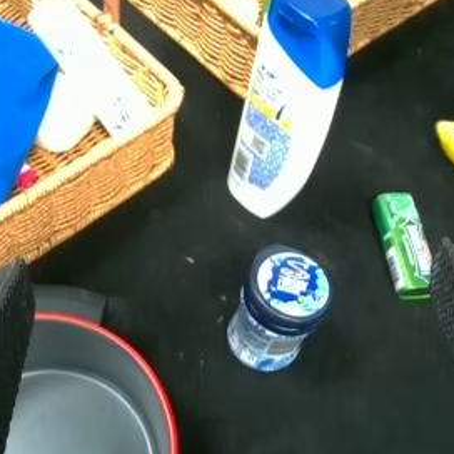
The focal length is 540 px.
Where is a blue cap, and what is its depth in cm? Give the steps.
Location: (307, 22)
Edge pixels: (277, 38), (349, 38)
Apparent size = 349 − 277 = 72 px
Physical size ≈ 3.8 cm
Depth = focal length × physical size ÷ apparent size = 540 × 3.8 ÷ 72 = 28.5 cm
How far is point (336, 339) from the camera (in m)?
0.368
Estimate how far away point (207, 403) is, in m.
0.339
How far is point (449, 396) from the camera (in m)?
0.356
